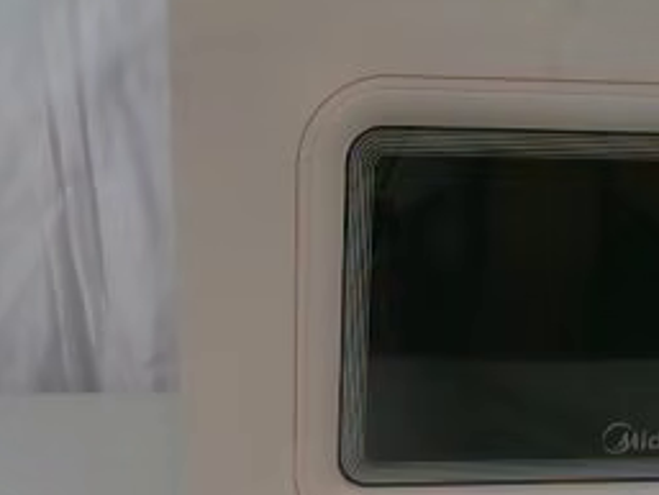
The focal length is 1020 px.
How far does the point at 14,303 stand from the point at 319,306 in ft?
1.30

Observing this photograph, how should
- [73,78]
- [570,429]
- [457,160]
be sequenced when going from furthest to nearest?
[73,78], [570,429], [457,160]

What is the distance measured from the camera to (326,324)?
32.8cm

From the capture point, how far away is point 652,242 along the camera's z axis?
0.34 m

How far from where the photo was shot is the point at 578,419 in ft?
1.15

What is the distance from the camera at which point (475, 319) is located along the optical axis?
1.107 ft

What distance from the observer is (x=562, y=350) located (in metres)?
0.34

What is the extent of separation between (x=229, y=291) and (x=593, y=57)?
0.13m

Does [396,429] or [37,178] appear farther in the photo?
[37,178]

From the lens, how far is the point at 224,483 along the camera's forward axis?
1.105 feet

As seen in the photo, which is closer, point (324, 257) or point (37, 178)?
point (324, 257)

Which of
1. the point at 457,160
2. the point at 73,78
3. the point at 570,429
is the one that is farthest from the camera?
the point at 73,78

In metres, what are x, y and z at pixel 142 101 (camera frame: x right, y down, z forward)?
(-0.115, -0.088, 0.651)

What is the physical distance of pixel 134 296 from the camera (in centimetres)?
67.1

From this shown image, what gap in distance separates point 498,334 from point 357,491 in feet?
0.24

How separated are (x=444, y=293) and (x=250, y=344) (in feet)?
0.22

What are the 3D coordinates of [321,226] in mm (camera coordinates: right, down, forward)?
(-2, -6, 320)

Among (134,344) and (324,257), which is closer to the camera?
(324,257)

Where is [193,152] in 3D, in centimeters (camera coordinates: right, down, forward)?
(-4.0, -2.7, 30.8)

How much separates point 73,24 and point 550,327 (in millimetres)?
409

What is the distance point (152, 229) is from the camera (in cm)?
66.2

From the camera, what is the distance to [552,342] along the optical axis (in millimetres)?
343

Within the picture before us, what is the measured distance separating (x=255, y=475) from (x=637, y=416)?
5.37 inches
